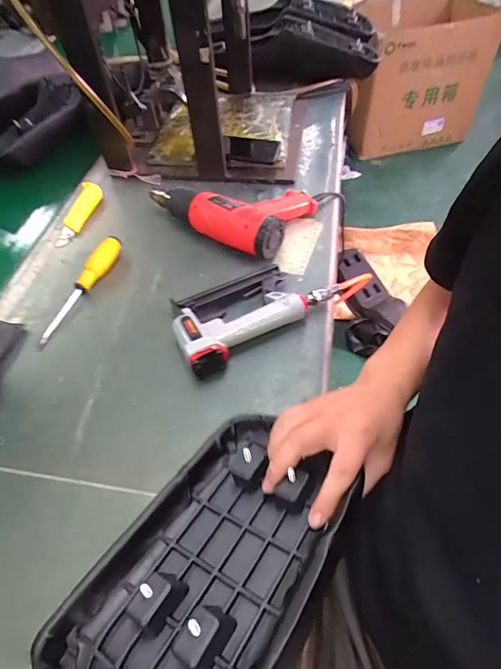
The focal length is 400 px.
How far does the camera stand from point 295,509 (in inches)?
14.45

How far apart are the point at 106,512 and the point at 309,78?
41.92 inches

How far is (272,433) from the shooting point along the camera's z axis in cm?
39.0

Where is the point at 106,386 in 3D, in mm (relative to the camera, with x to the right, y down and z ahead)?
(-197, 71, 547)

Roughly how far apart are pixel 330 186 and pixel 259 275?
36.0 cm

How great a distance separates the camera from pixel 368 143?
1.98m

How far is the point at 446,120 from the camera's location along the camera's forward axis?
1.99 m

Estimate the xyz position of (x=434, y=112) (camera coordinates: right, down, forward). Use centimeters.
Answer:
(88.6, -106.9, 192.6)

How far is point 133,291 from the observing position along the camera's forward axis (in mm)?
641

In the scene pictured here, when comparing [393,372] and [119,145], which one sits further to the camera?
[119,145]

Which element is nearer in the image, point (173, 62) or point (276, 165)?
point (276, 165)

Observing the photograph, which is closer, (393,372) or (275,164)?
(393,372)

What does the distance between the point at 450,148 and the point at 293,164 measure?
1.67 metres

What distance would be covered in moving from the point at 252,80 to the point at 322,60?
7.55 inches

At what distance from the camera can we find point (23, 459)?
48.9 centimetres

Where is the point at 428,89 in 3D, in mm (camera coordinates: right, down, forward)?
(811, -1116, 1819)

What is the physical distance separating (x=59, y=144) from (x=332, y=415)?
0.82m

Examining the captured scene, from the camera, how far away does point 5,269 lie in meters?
0.99

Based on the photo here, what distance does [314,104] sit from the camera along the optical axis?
97.7cm

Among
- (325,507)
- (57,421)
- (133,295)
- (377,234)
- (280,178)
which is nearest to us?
(325,507)

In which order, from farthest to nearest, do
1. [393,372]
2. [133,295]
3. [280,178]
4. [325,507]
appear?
[280,178]
[133,295]
[393,372]
[325,507]

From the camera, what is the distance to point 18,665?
37.3 centimetres

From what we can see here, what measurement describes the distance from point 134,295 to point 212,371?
0.670ft
